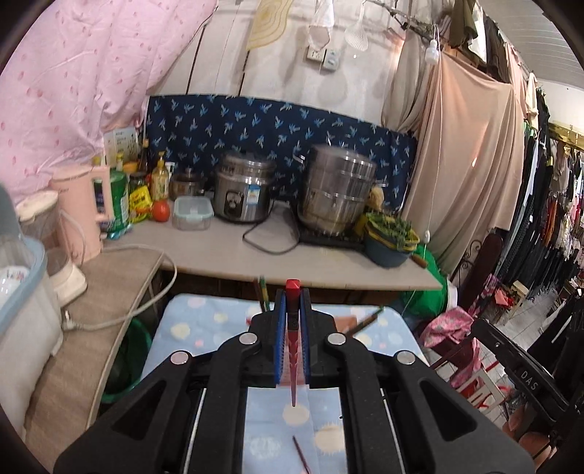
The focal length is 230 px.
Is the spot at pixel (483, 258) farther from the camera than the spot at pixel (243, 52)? Yes.
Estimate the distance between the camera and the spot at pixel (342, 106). 42.0 in.
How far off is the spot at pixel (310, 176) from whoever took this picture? 32.3 in.
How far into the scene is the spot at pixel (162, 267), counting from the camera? 22.2 in.
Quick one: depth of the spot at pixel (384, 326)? 22.9 in.
